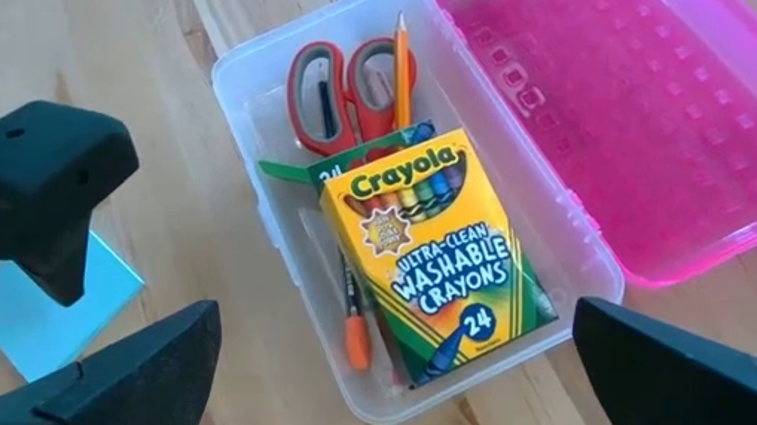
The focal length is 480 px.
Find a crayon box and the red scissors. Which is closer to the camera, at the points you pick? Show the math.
Crayon box: at (414, 211), depth ≈ 20.9 cm
Red scissors: at (374, 113), depth ≈ 26.0 cm
Compare the depths: 20.9 < 26.0
Closer: crayon box
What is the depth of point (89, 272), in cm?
27.7
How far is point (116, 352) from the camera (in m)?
0.078
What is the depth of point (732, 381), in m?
0.068
